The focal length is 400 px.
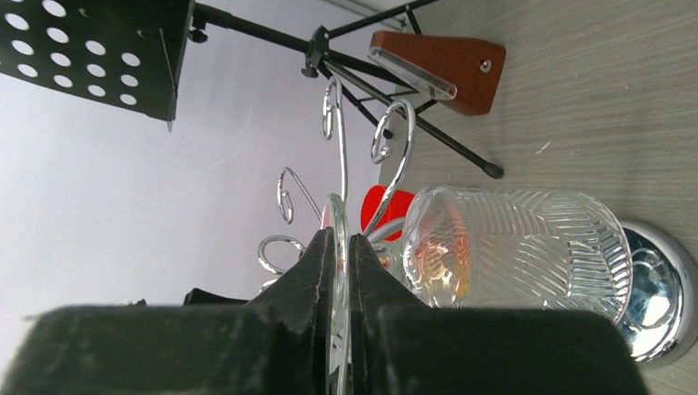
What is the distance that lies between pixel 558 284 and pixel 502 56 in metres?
0.545

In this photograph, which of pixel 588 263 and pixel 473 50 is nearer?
pixel 588 263

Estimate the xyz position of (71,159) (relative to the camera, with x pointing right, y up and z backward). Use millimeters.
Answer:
(-507, 69, -720)

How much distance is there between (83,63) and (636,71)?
27.20 inches

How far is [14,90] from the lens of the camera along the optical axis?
2.228ft

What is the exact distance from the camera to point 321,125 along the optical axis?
0.905 m

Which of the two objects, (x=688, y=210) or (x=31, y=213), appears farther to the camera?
(x=31, y=213)

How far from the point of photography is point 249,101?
2.752 ft

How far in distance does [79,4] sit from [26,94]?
32.7 centimetres

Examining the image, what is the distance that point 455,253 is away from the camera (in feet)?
0.455

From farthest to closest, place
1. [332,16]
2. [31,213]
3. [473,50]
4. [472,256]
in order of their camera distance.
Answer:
[332,16], [31,213], [473,50], [472,256]

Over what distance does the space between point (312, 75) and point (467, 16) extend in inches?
12.69

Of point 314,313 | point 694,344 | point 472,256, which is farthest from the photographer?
point 694,344

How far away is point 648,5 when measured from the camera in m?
0.420

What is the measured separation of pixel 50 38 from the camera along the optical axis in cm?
51.1

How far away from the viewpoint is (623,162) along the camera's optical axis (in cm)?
41.7

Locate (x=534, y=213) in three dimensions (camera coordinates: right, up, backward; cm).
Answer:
(7.1, -0.6, -15.1)

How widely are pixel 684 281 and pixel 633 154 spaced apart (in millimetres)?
138

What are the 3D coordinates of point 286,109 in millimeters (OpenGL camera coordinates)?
(-137, 193, -871)

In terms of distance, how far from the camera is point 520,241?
0.143m

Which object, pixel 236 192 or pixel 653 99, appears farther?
pixel 236 192

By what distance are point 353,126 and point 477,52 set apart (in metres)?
0.394

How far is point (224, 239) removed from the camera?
83.9cm
